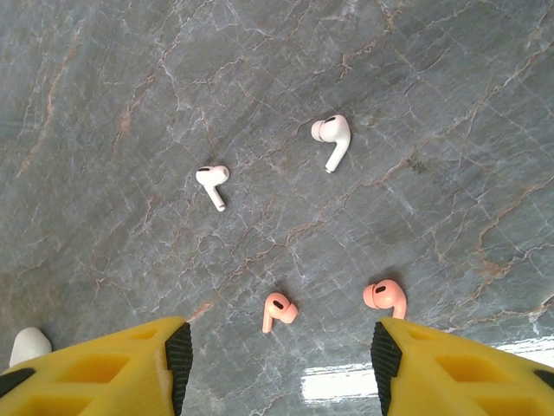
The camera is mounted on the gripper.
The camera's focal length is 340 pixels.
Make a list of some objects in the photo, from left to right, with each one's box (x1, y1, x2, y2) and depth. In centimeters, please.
white rounded object: [10, 327, 52, 367]; 35.0 cm
white wireless earbud: [196, 166, 229, 211]; 23.3 cm
orange wireless earbud: [262, 293, 298, 333]; 21.5 cm
white wireless earbud: [311, 114, 351, 173]; 18.8 cm
orange wireless earbud: [364, 280, 407, 319]; 18.2 cm

